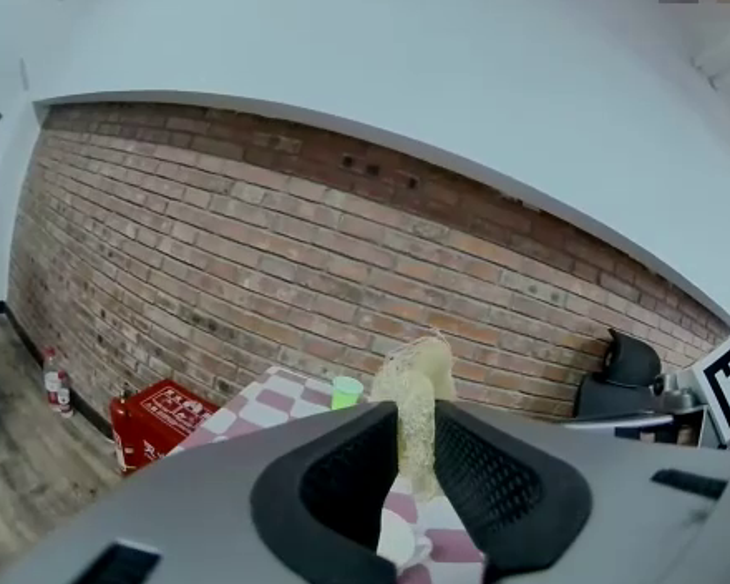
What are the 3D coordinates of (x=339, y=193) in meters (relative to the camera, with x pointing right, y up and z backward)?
(-0.078, 0.279, -0.693)

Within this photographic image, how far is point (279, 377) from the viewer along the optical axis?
679 millimetres

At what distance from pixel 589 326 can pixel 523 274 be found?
1.090 ft

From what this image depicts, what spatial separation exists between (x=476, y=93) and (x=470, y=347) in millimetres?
708

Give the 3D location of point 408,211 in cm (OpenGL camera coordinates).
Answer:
(11.9, 22.7, -67.8)

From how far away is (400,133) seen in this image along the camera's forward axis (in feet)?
1.736

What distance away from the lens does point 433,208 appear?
0.670m

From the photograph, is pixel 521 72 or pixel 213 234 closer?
pixel 521 72

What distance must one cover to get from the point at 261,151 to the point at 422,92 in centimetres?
50.1

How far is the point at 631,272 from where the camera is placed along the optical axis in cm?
61.0

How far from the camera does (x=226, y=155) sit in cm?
72.2

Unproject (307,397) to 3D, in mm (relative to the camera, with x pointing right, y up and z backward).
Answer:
(-150, -266, -624)

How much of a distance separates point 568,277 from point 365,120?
2.488 feet

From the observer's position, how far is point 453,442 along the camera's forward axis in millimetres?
93

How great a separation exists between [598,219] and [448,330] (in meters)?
0.535

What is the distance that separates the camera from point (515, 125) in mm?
493

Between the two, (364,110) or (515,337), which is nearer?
(364,110)

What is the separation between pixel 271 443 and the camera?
7.1cm

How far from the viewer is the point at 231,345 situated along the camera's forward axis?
29.70 inches

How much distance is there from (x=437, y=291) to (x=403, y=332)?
15.1cm

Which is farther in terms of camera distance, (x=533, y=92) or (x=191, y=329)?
(x=191, y=329)
